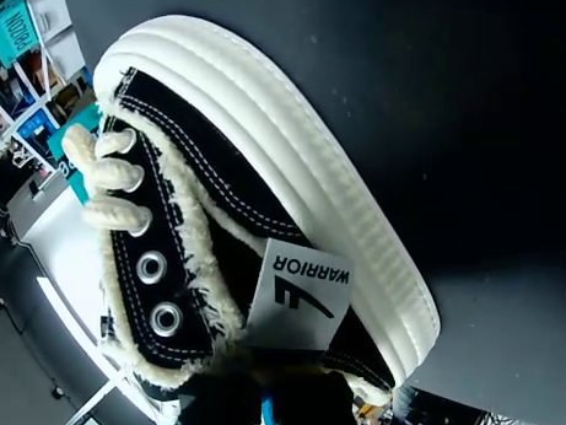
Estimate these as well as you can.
Of the surface at x=64, y=254 and the surface at x=129, y=167, the one in front from the camera's view is the surface at x=129, y=167.
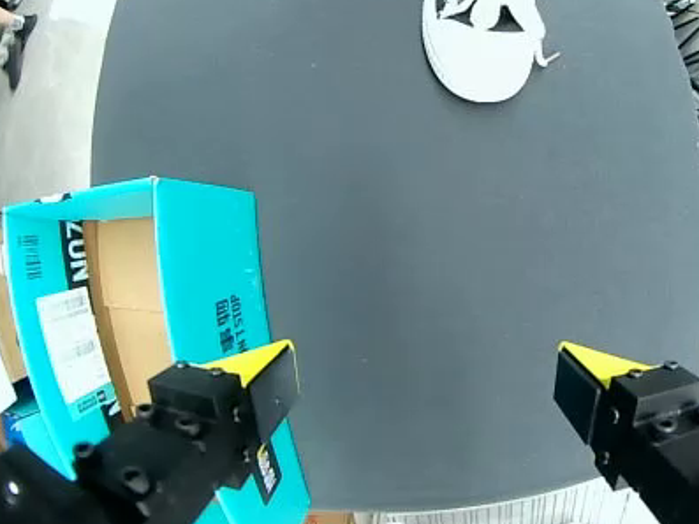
Of the surface at x=148, y=305 and the surface at x=546, y=306, the one in front from the camera's view is the surface at x=546, y=306.
